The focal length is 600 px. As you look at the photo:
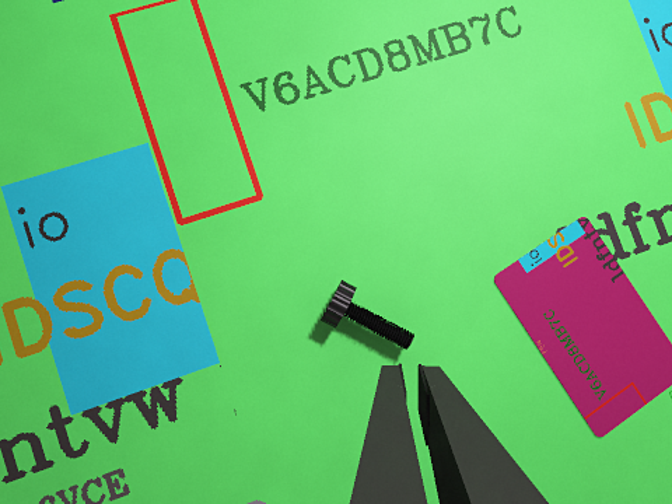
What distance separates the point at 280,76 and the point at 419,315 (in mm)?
124

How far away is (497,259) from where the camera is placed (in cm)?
26.8

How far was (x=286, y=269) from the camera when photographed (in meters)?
0.262

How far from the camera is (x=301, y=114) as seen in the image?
0.887ft

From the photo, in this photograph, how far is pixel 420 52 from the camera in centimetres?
27.7

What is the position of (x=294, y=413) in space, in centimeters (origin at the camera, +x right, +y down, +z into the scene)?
(-1.7, 6.9, 25.6)

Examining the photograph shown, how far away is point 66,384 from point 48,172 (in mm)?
89

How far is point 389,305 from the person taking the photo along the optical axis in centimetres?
26.3

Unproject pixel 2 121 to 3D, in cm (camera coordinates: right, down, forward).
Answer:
(-14.2, -5.6, 26.3)

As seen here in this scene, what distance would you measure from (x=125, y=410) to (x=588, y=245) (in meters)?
0.215

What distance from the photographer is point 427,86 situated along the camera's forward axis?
0.275 m

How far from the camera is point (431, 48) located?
0.277m

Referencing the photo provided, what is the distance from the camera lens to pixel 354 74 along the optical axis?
0.274m

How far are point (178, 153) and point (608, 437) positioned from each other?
0.228 metres
